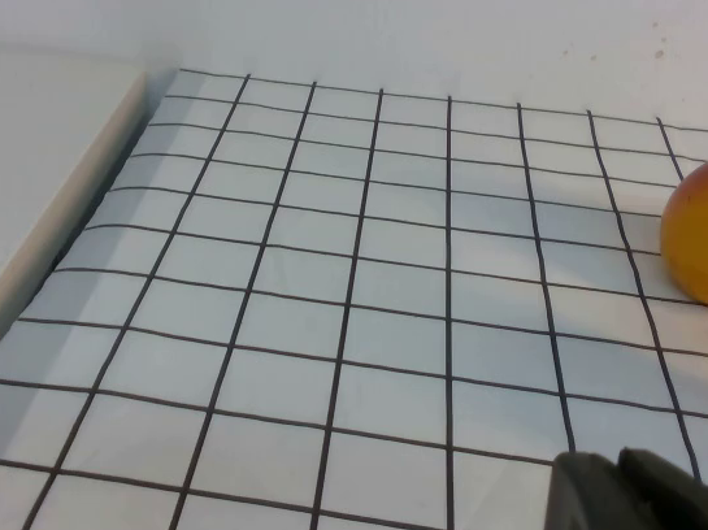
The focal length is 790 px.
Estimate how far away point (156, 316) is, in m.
0.329
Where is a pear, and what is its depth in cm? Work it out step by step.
Location: (698, 242)
Endpoints: (692, 172), (692, 299)
Size in pixels = 299 - 172 = 127 px
Real size ≈ 5.8 cm
Distance = focal length × real size / size in pixels = 790 × 5.8 / 127 = 36.1 cm
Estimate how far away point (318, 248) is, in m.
0.373
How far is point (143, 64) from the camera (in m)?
0.514
